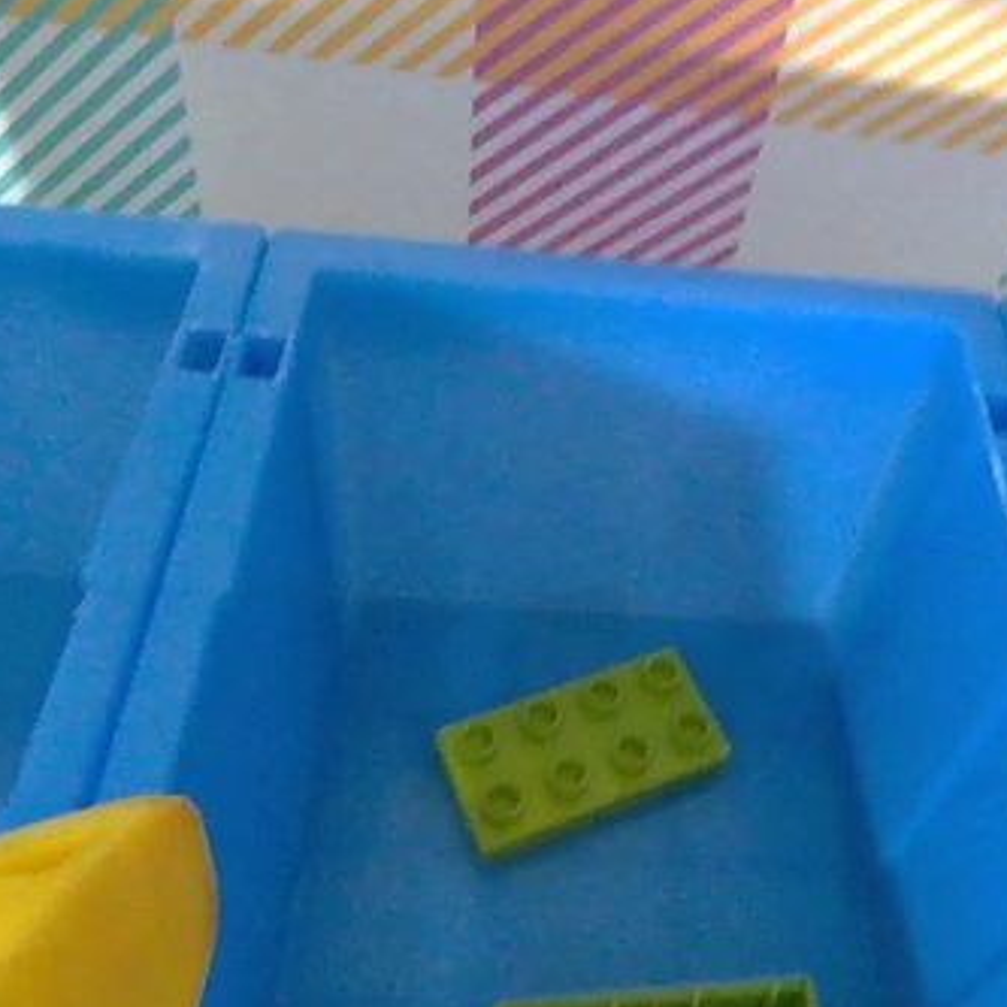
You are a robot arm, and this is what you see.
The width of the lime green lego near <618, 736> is 32 millimeters.
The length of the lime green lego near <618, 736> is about 63 millimeters.
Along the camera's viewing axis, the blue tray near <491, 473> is 276 millimeters out.
